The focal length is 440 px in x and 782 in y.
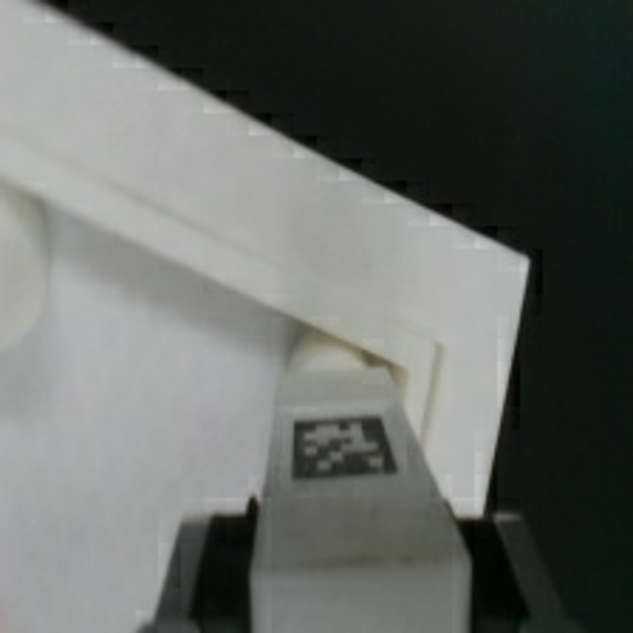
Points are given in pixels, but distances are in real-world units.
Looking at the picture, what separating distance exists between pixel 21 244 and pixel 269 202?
0.272 ft

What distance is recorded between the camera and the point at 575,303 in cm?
15.8

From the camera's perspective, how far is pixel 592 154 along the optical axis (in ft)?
0.502

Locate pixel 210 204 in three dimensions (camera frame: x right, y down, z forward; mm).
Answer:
(-30, -16, 123)

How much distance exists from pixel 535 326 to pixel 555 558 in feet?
0.168

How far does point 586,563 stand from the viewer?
168 mm

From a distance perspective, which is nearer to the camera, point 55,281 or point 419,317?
point 419,317

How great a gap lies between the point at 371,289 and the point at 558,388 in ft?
0.266

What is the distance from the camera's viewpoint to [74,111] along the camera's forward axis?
0.120m

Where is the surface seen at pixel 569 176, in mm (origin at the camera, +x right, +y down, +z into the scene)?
(85, -26, 154)

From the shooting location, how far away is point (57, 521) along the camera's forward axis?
0.159m

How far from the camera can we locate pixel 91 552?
0.527ft

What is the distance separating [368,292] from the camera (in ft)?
0.415

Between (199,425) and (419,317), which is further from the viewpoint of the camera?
(199,425)

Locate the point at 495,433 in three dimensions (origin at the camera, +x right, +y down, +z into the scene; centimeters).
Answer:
(5.2, 2.0, 13.2)

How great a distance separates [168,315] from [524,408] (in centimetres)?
12.7

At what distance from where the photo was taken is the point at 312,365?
133 millimetres

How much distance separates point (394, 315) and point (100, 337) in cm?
9.9

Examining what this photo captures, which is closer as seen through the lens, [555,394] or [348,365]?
[348,365]

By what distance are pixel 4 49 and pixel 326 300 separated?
0.306 feet

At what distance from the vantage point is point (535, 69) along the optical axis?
0.491ft
